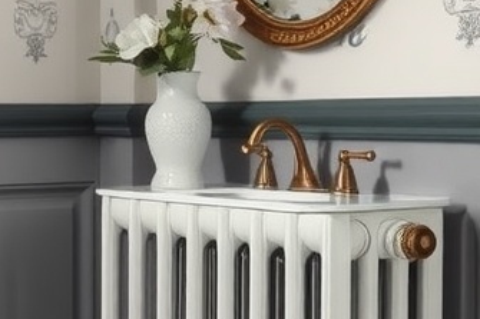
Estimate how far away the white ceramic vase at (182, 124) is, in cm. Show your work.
Endpoints: (177, 72), (177, 190)
True size ≈ 21.0 cm
Size in the image = 190 - 72 = 118 px
Focal length ≈ 1460 px
Distance from the camera = focal length * true size / size in the image = 1460 * 21.0 / 118 = 259.8 cm
